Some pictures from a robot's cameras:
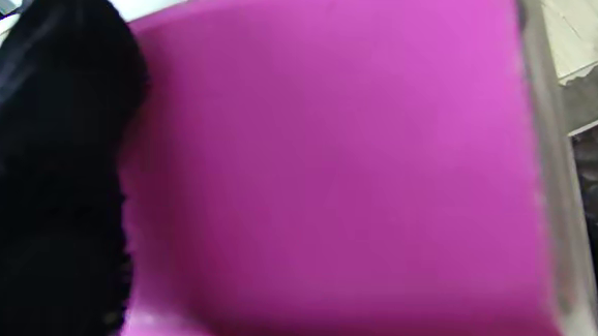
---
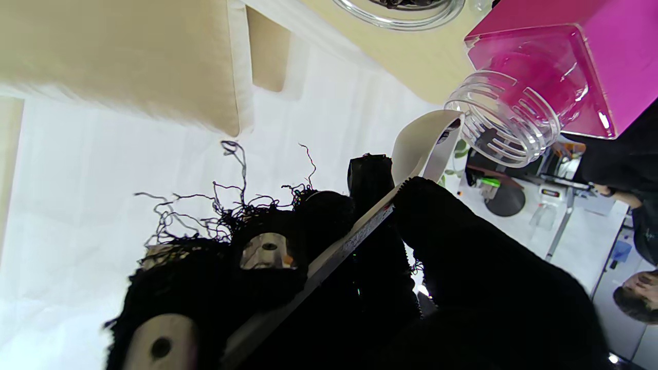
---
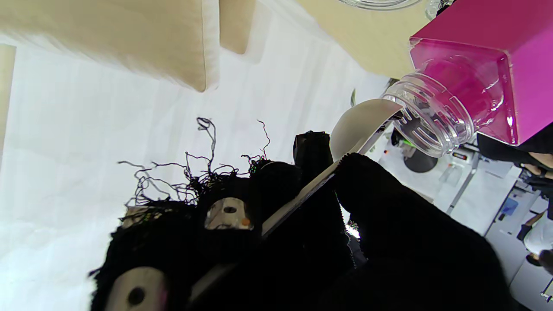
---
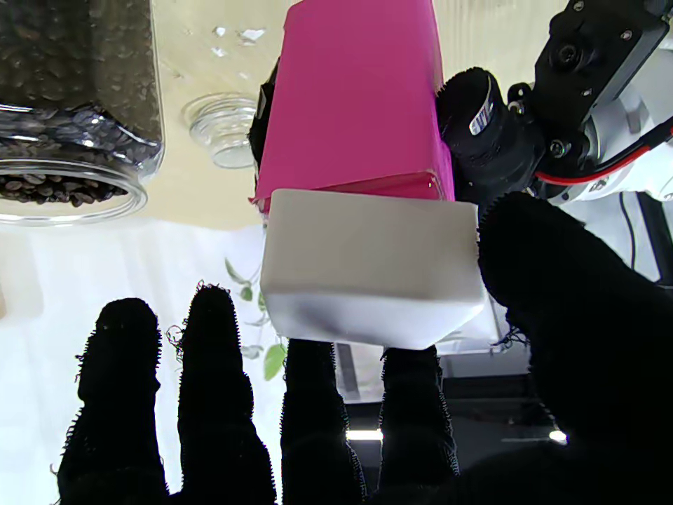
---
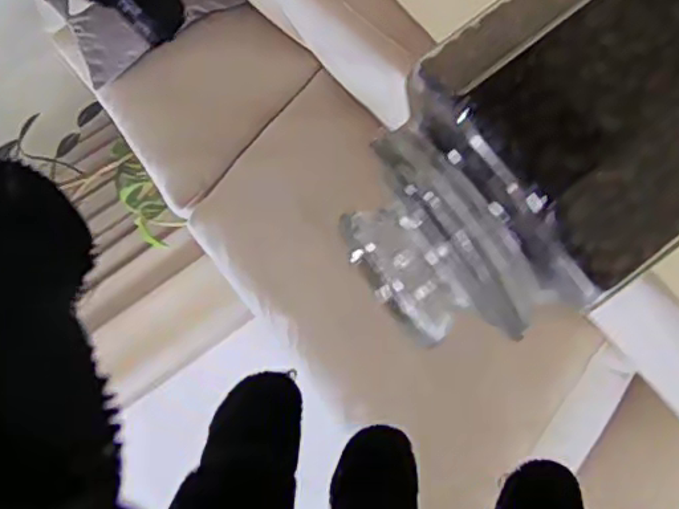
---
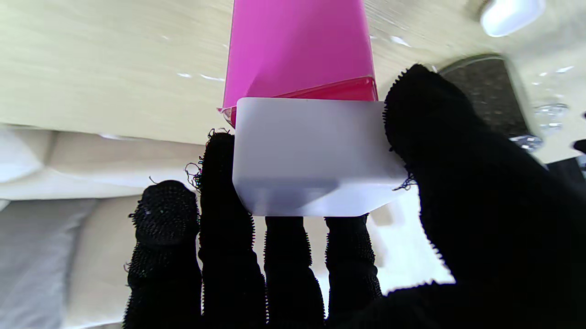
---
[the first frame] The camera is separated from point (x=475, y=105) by 0.073 m.
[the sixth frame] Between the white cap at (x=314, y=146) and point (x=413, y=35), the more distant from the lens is point (x=413, y=35).
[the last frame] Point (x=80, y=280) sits 0.391 m from the camera.
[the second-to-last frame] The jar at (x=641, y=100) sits 0.223 m from the camera.
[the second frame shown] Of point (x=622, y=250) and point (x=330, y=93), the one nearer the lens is point (x=330, y=93).
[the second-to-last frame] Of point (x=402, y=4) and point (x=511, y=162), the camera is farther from point (x=402, y=4).
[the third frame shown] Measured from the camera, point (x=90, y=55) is 0.332 m away.
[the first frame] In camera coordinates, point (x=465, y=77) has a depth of 0.074 m.
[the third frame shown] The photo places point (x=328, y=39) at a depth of 0.678 m.
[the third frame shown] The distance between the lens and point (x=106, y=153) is 0.389 m.
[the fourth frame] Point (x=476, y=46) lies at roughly 0.350 m from the camera.
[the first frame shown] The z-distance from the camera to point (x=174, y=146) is 0.092 m.
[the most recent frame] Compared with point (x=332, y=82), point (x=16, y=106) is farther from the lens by 0.254 m.
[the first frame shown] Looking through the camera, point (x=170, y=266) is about 0.092 m away.
